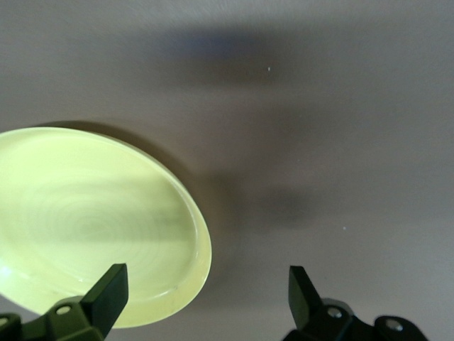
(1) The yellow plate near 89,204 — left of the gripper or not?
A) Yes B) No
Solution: A
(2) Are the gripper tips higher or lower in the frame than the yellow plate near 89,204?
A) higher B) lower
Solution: B
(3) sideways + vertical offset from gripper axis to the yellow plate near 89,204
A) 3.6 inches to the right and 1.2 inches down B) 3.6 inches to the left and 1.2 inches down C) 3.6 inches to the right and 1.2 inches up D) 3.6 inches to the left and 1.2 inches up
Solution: D
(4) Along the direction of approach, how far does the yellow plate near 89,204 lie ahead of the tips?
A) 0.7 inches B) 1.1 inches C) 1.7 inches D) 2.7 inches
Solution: C
